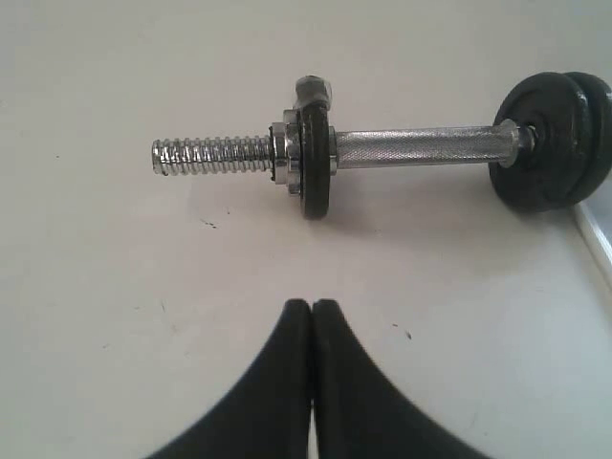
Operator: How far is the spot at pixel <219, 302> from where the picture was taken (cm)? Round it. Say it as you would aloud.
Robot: twenty-seven centimetres
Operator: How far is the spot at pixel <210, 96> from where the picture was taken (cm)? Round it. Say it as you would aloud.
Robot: forty-four centimetres
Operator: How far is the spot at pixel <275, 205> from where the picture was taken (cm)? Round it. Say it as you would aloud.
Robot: thirty-three centimetres
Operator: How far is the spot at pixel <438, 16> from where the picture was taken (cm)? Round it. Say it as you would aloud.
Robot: fifty-eight centimetres
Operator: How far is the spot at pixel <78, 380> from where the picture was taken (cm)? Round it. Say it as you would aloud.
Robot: twenty-four centimetres
